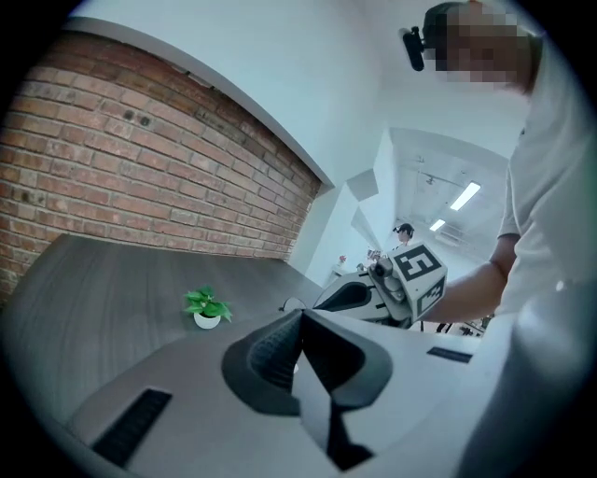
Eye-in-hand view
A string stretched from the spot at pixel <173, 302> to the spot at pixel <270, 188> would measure 67.4 cm.
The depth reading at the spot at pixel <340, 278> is 22.6 cm.
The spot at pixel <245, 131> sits 52.0 cm from the camera.
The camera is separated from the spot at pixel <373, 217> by 200.0 cm.
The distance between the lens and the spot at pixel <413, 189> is 278.9 cm.
